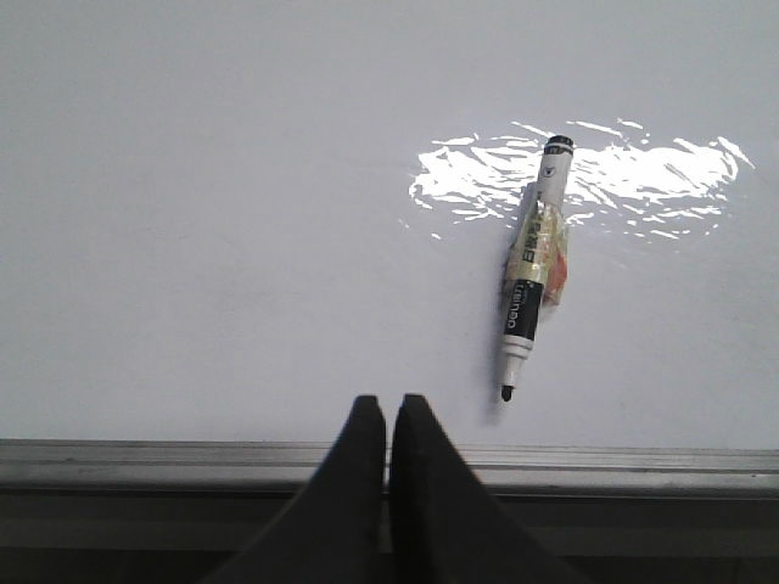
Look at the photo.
Should a person facing the camera turn right to look at the marker near (x=532, y=274)? Answer: no
Would the test x < width / 2 evaluate to true for the marker near (x=532, y=274)? Answer: no
